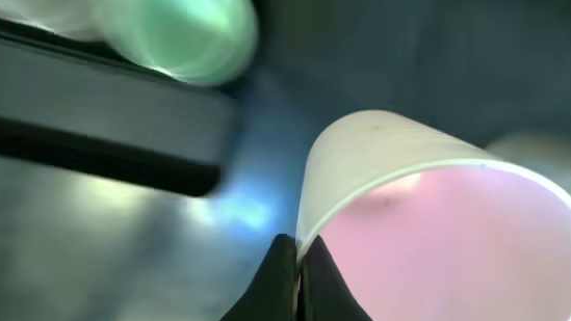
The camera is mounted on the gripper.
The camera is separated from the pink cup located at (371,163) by 9.7 centimeters.
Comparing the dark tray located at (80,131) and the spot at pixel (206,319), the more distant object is the spot at pixel (206,319).
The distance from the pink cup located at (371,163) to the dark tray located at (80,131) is 28.2 centimeters.
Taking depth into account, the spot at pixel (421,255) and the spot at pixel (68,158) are 29.2 centimeters apart.
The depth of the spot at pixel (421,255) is 15.0 centimeters.
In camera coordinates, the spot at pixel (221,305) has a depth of 35.3 centimeters.
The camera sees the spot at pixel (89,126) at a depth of 29.0 centimeters.
